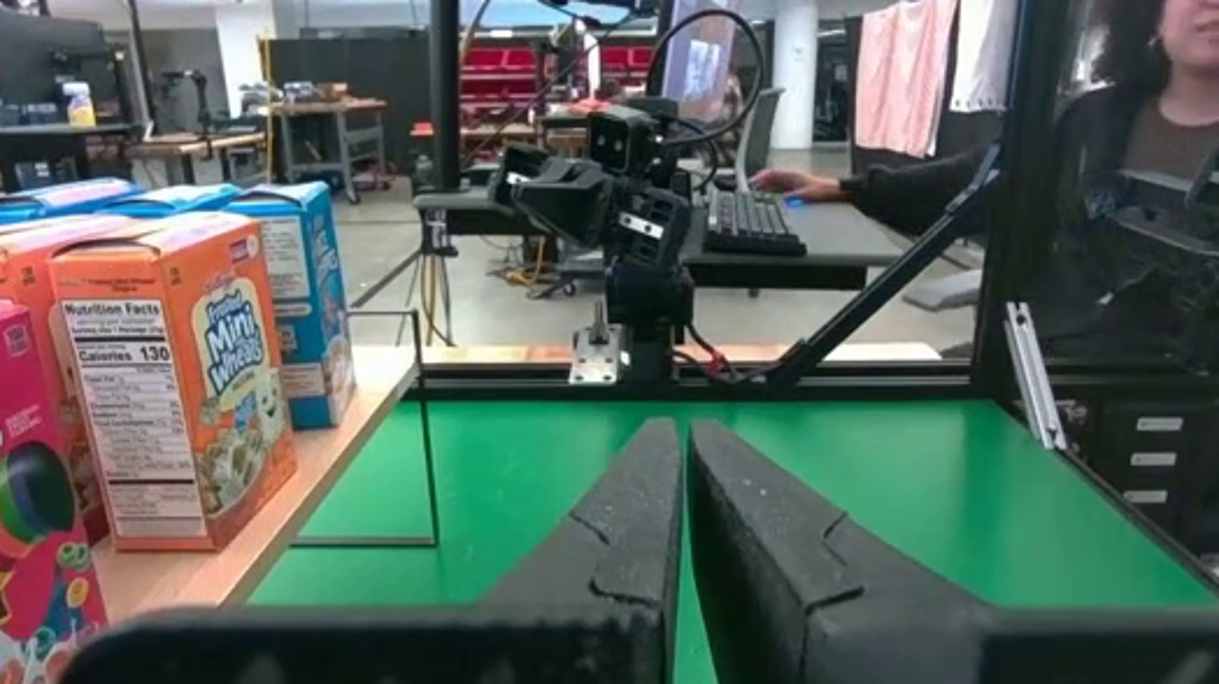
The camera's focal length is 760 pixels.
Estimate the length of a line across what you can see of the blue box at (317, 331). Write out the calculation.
True span ≈ 12.6 cm
Edge pixels: (273, 187), (343, 413)
Span in the image = √((343 - 273)² + (413 - 187)²) = 237 px
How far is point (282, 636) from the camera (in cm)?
3.5
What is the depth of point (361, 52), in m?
4.839
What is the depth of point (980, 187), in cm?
72.9
